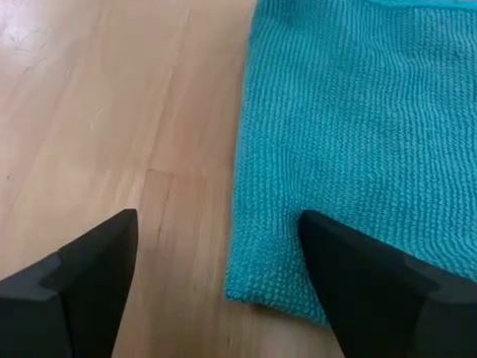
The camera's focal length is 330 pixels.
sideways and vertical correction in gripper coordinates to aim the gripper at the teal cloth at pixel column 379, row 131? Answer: Shift 6.0 centimetres right and 2.8 centimetres up.
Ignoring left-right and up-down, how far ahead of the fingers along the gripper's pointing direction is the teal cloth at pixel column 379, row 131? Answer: 2.7 centimetres in the pointing direction.
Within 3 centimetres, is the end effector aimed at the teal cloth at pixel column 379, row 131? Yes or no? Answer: no
